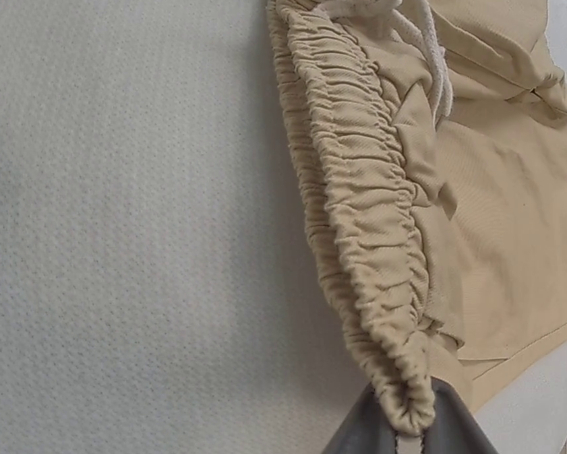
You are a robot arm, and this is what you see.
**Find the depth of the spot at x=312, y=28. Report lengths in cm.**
In this image, the depth of the spot at x=312, y=28 is roughly 10.5 centimetres.

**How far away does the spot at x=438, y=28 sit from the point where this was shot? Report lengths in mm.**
Along the camera's viewing axis, the spot at x=438, y=28 is 147 millimetres out.

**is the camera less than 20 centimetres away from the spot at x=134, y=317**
yep

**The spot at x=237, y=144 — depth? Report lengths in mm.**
From the viewpoint of this photo, the spot at x=237, y=144 is 118 millimetres away.

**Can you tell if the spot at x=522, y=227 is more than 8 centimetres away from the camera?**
yep

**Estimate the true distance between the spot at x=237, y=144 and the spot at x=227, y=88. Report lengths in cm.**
A string stretched from the spot at x=237, y=144 to the spot at x=227, y=88 would measure 2.1 centimetres.

